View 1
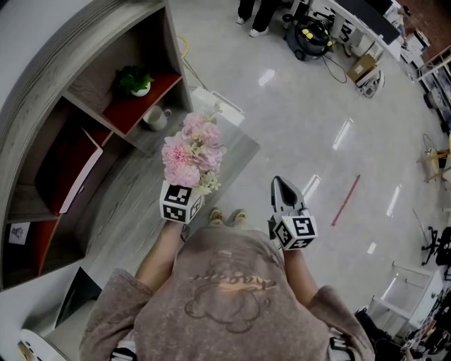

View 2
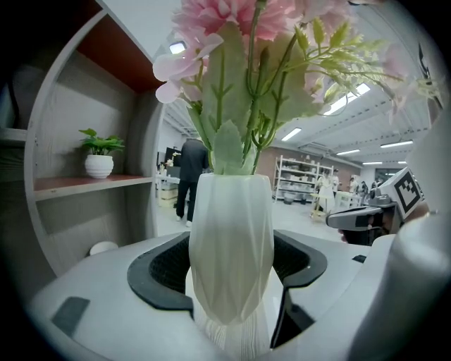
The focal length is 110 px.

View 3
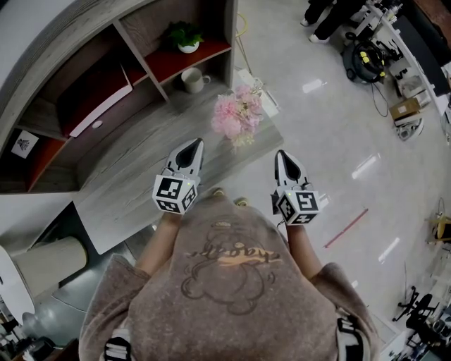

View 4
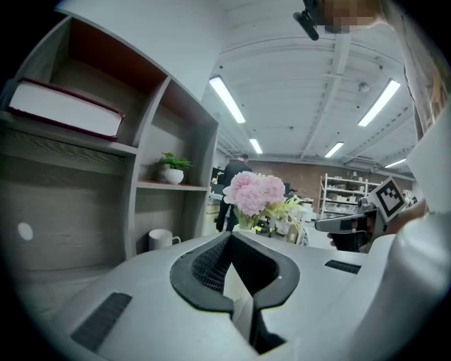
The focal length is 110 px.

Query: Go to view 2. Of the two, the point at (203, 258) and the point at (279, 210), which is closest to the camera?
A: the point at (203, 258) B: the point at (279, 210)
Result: A
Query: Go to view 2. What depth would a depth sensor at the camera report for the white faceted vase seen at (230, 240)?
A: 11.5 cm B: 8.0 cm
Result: B
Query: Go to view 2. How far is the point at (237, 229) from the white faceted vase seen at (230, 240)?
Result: 1.1 cm
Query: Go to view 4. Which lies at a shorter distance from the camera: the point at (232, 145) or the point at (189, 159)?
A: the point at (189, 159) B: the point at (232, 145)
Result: A
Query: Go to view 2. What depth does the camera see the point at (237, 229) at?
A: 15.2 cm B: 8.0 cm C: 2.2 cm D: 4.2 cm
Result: B
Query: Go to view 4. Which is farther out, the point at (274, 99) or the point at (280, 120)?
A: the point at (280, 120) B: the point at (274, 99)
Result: A
